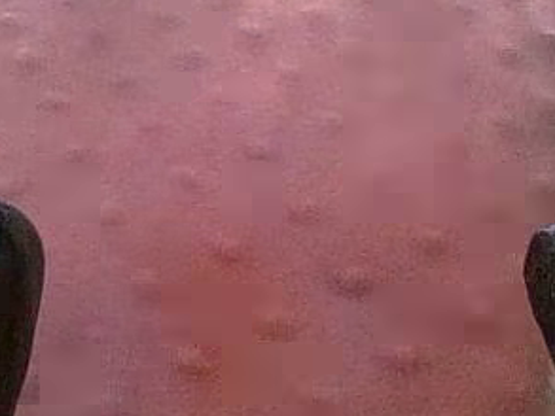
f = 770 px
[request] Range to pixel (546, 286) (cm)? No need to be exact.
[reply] 10 cm
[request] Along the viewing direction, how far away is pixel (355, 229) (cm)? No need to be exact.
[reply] 17 cm
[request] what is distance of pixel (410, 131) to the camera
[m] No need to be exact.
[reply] 0.19 m
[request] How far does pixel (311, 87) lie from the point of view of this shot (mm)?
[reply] 195 mm
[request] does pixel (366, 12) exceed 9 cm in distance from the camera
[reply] Yes
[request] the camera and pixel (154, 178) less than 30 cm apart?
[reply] Yes
